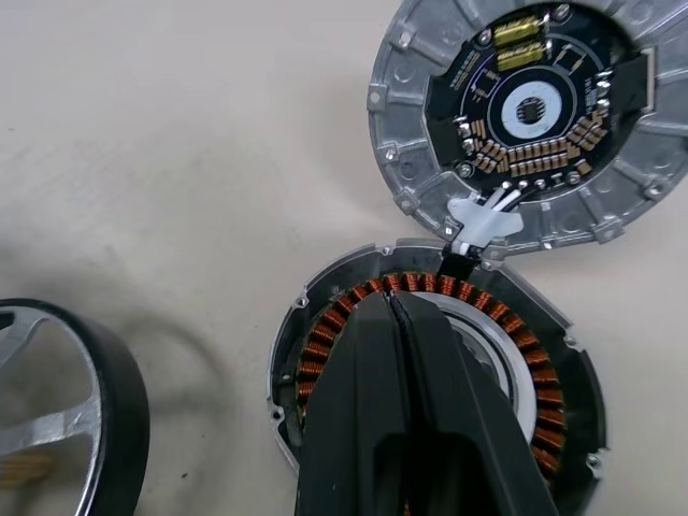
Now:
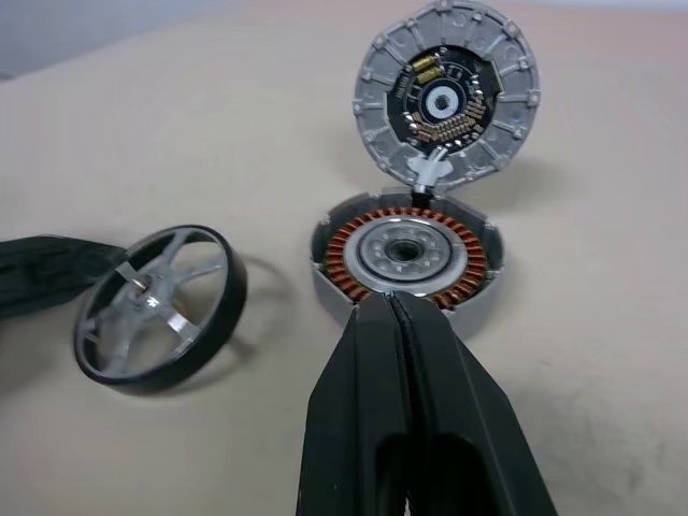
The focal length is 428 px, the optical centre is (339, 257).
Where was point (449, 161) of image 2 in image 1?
[520, 214]
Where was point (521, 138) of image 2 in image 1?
[656, 197]
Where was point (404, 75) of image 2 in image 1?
[474, 49]
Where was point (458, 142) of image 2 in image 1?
[541, 182]
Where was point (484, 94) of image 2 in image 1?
[611, 107]
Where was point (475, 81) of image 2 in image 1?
[603, 82]
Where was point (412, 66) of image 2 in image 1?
[493, 33]
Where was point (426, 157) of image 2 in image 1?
[481, 201]
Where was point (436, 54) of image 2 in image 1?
[546, 17]
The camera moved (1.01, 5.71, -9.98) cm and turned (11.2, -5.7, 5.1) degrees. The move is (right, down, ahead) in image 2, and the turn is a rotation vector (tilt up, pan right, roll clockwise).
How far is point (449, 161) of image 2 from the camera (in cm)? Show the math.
In image 1: (520, 214)
Lens distortion: small
Corrected for the turn = (520, 214) rotated by (-11.2, 5.7, -5.1) degrees = (571, 279)
Parallax in x = 571 - 449 = 122 px
Pixels from centre = 571 - 339 = 232 px
Depth = (focal length * move right - pixels from centre * move ahead) / parallax = (428 * 1.01 - 232 * (-9.98)) / 122 = (432.28 - (-2315.36)) / 122 = 2747.64 / 122 = 22.5 cm
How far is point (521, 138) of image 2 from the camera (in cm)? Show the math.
In image 1: (656, 197)
Lens distortion: small
Corrected for the turn = (656, 197) rotated by (-11.2, 5.7, -5.1) degrees = (718, 248)
Parallax in x = 718 - 521 = 197 px
Pixels from centre = 718 - 339 = 379 px
Depth = (focal length * move right - pixels from centre * move ahead) / parallax = (428 * 1.01 - 379 * (-9.98)) / 197 = (432.28 - (-3782.42)) / 197 = 4214.7 / 197 = 21.4 cm
